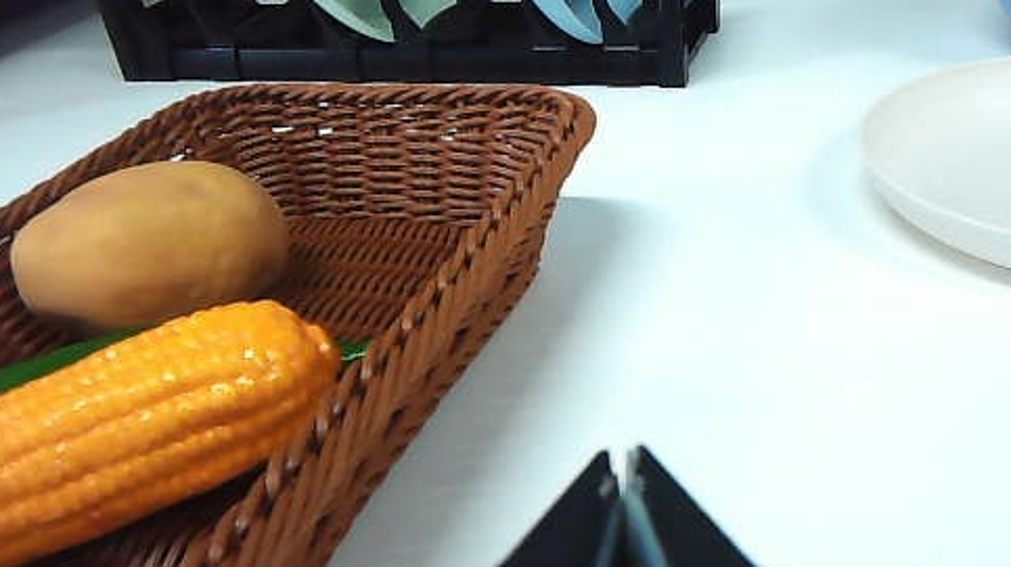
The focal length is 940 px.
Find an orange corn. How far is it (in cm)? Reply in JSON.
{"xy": [191, 400], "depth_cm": 24.5}
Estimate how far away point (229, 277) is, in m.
0.320
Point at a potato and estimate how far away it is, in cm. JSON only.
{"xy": [158, 241], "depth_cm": 30.2}
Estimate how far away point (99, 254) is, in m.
0.295
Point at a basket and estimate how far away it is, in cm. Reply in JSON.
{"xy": [413, 191], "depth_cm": 40.4}
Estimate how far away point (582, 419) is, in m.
0.308
